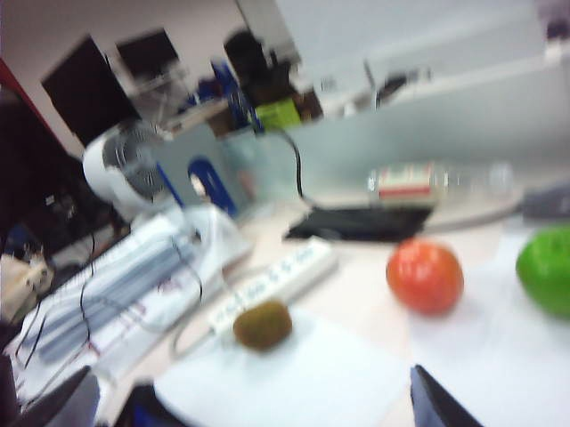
<question>How far off is the surface at (74, 248) from whoever took this picture? Reply in plain English.</question>
<answer>Roughly 46 in from the viewpoint.</answer>
<question>How long would a straight line from the white power strip @ (275, 280) to the surface at (482, 403) be? Reply in plain English.</question>
<answer>Just about 12 in.</answer>
<question>What depth would a depth sensor at the camera report for the white power strip @ (275, 280)? Reply in plain English.</question>
<answer>Estimated at 22 in.</answer>
<question>Give the 3D distance separating the surface at (290, 177) and the surface at (92, 59). Reply in plain English.</question>
<answer>Just about 41 in.</answer>
<question>What's nearer the camera in this picture, the surface at (225, 75) or the surface at (158, 83)? Reply in plain English.</question>
<answer>The surface at (225, 75) is closer.</answer>
<question>what is distance of the surface at (290, 177) to the camera
Reply in plain English.</question>
<answer>Maybe 34 in.</answer>
<question>Check whether the surface at (92, 59) lies at a greater depth than the surface at (482, 403).</question>
<answer>Yes.</answer>
